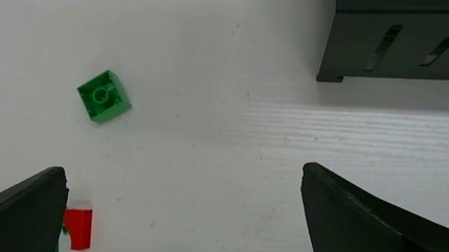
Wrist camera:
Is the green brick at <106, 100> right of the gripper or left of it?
left
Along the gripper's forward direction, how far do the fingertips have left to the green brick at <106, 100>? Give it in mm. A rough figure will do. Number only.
147
